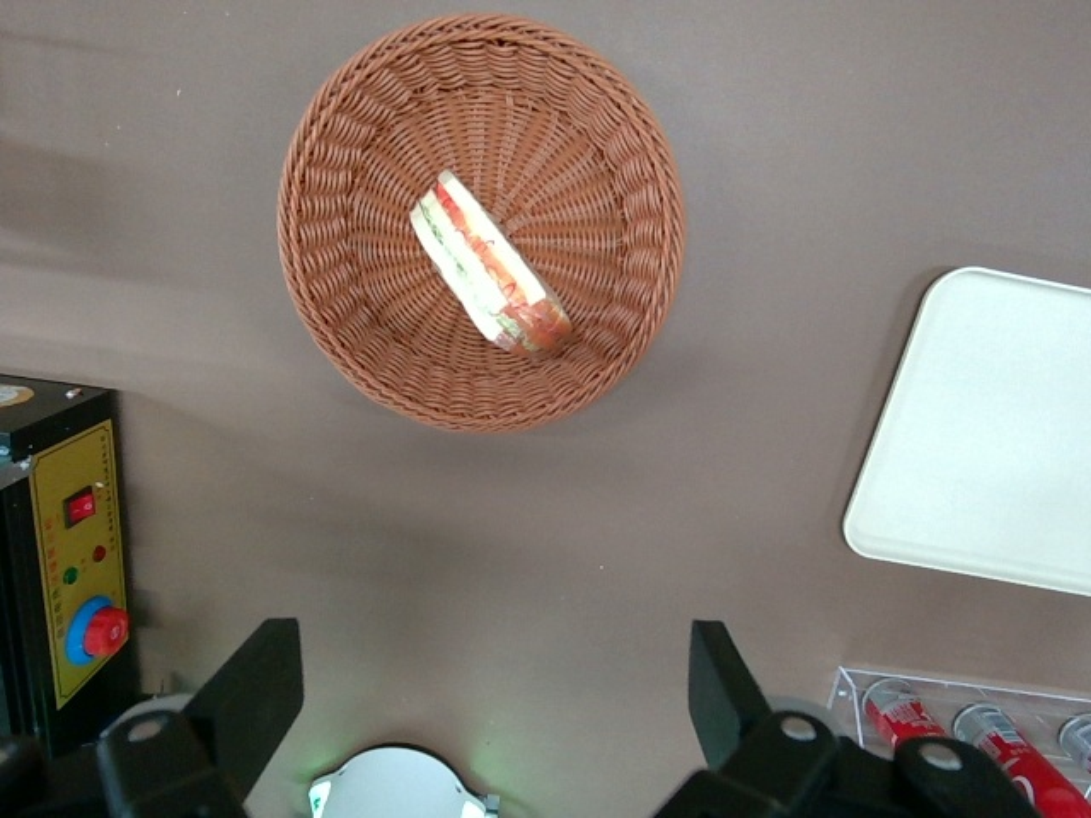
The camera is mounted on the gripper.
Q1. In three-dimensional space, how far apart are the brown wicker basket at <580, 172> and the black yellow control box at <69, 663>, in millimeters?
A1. 577 mm

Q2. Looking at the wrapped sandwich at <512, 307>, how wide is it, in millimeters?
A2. 49 mm

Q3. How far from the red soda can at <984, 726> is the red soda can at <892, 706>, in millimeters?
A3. 95 mm

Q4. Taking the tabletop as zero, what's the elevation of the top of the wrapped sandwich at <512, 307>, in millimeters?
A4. 128 mm

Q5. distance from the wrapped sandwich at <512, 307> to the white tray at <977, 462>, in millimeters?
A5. 441 mm

